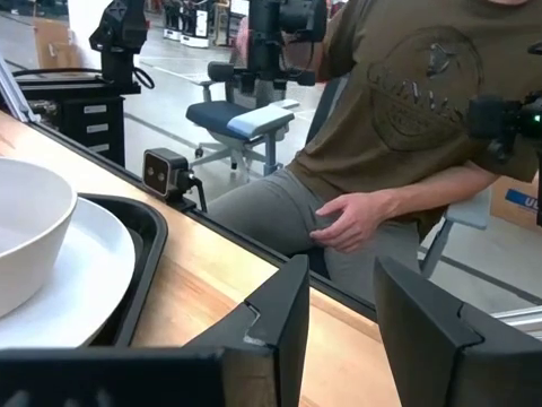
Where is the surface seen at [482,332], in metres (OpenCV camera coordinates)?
(0.036, 0.022, 0.058)

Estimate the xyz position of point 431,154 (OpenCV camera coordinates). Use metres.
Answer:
(0.259, -0.079, 0.565)

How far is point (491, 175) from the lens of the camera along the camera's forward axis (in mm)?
568

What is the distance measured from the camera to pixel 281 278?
8.8 centimetres

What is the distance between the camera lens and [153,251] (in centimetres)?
31.7

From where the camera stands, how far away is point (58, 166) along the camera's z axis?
0.492 metres

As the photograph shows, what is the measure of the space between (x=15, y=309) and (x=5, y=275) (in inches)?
1.85

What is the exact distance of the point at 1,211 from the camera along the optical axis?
12.46 inches

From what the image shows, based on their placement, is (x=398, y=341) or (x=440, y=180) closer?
(x=398, y=341)

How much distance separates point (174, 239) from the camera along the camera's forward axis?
0.379m

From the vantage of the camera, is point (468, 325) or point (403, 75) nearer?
point (468, 325)

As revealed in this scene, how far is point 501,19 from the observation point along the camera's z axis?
1.558 feet

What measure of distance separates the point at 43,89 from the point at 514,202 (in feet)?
7.534

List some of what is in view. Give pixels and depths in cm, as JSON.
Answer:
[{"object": "person", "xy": [398, 124], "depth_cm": 57.3}]

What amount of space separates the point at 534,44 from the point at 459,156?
181 millimetres

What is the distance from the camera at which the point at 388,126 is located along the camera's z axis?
1.911ft

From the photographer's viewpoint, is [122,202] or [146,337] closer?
[146,337]

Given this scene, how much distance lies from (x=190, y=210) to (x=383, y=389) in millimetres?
279
